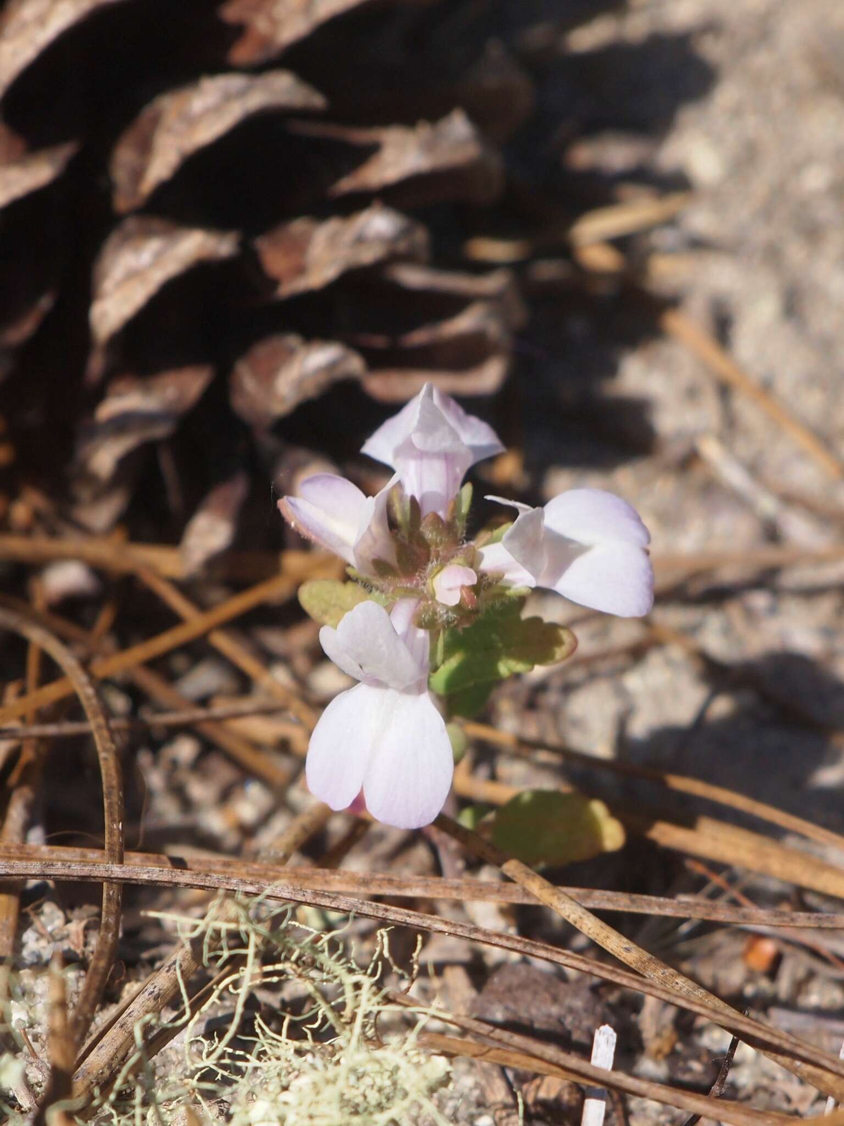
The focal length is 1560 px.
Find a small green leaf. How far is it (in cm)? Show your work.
Position in the image: (499, 647)
Endpoints: (431, 674), (570, 629)
Span in the image = sqrt((570 - 431)^2 + (674 - 629)^2) = 146 px
Physical span: about 1.1 cm
Depth = focal length * physical span / span in the image = 1560 * 1.1 / 146 = 11.8 cm
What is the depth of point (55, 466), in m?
0.16
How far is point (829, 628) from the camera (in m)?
0.16
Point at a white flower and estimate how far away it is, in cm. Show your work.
Position in the image: (382, 721)
Endpoints: (375, 603), (390, 824)
Span in the image = sqrt((390 - 375)^2 + (824 - 603)^2) = 222 px
Physical span: about 1.6 cm
Depth = focal length * physical span / span in the image = 1560 * 1.6 / 222 = 11.2 cm
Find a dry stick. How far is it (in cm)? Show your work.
Position in the image: (166, 984)
Endpoints: (73, 1092), (321, 804)
Span in the image = sqrt((321 - 73)^2 + (1092 - 804)^2) = 380 px
Physical span: about 2.7 cm
Depth = focal length * physical span / span in the image = 1560 * 2.7 / 380 = 11.1 cm
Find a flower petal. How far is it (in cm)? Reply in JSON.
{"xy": [409, 762], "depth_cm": 11.1}
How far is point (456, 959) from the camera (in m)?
0.13
